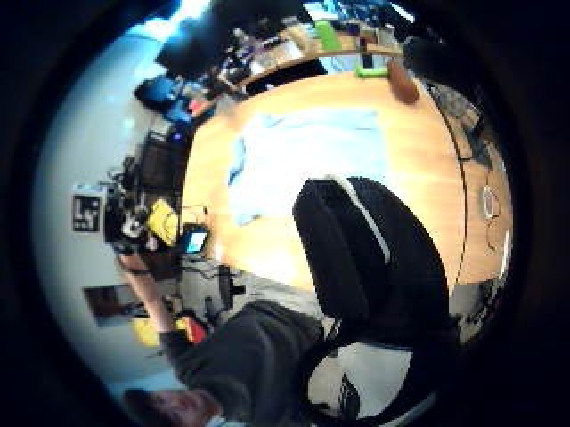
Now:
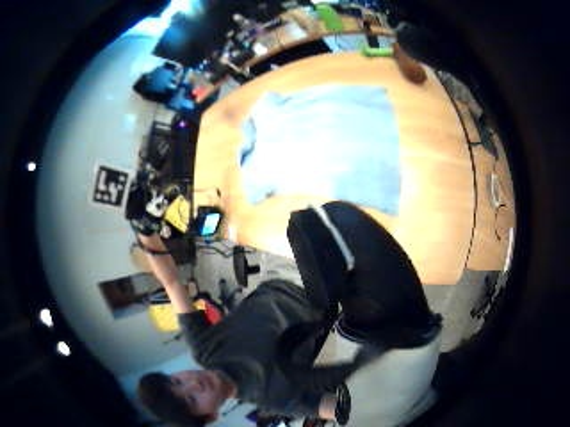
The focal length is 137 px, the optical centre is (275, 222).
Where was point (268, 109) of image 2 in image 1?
[258, 130]
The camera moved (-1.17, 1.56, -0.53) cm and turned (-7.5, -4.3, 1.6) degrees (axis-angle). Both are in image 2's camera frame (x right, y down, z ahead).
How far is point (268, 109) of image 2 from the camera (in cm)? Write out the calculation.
In image 1: (258, 130)
Lens distortion: too large to triangulate
Depth ≈ 40.0 cm
